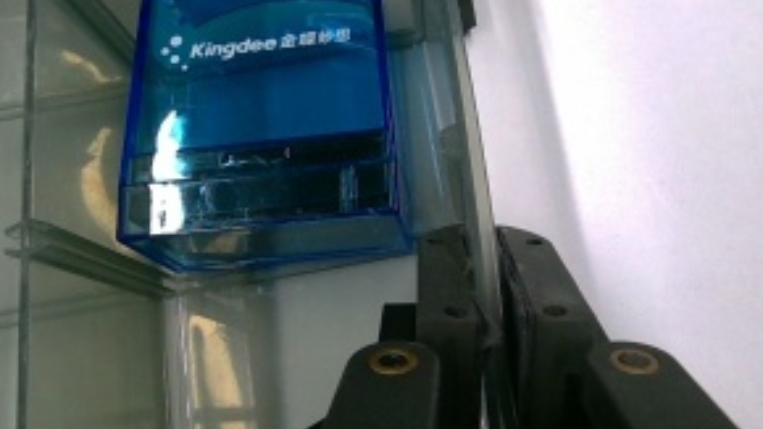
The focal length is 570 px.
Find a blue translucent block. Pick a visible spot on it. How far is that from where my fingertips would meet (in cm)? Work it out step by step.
Where the fingertips would meet: at (492, 286), depth ≈ 11.2 cm
Blue translucent block: at (261, 177), depth ≈ 10.0 cm
Forward = object depth − fingertip depth = 10.0 − 11.2 = -1.2 cm
Right of the fingertips ≈ -4.1 cm
Down from the fingertips ≈ -1.9 cm
Total distance = √(forward² + right² + down²) = √((-1.2)² + (-4.1)² + (-1.9)²) = 4.7 cm
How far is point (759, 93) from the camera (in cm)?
11.5
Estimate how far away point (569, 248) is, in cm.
11.3
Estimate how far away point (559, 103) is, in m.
0.121
